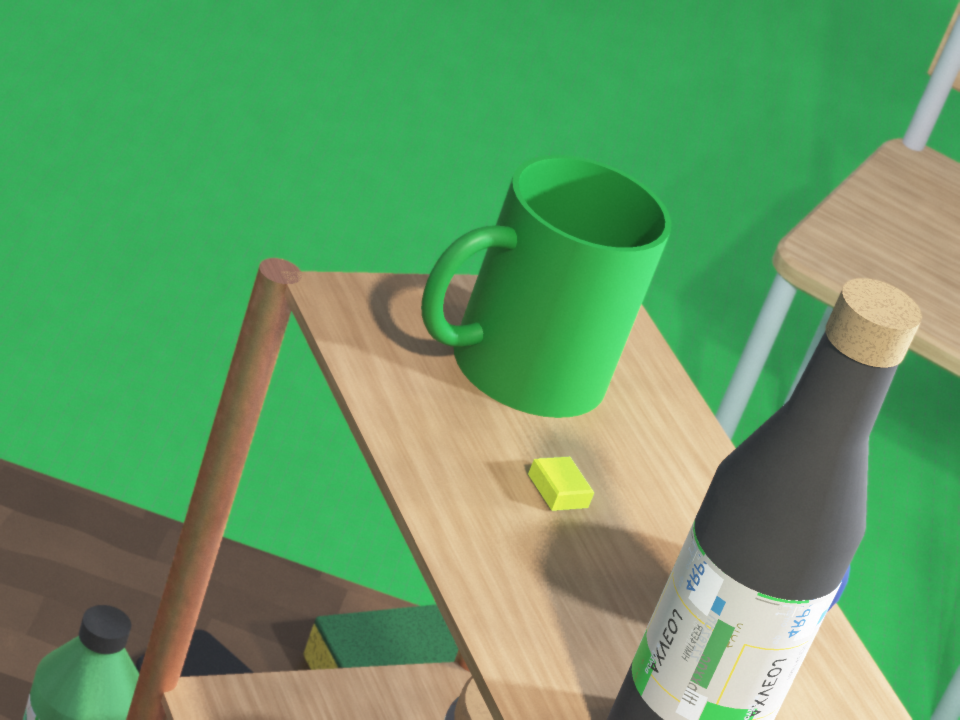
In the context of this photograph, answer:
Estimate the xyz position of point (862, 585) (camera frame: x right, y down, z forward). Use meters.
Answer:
(0.475, 0.280, 3.220)

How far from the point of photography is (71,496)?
1937 mm

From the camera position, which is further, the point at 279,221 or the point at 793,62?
the point at 793,62

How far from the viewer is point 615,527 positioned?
45.68 inches

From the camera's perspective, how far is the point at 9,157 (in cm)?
343.4

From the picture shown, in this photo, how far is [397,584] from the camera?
116.65 inches

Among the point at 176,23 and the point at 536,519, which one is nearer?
the point at 536,519

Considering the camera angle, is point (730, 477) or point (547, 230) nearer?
point (730, 477)

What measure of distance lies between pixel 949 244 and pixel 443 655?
52.57 inches

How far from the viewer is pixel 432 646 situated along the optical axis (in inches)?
73.22

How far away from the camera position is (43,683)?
5.227 feet

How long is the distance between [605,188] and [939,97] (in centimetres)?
199.0

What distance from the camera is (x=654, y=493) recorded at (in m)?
1.189

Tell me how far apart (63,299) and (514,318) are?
2.096m

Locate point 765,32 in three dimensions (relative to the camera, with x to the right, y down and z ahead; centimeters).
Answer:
(48.5, -55.7, 440.7)

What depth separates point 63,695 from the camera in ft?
5.197

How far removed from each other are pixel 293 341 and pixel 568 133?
806 millimetres

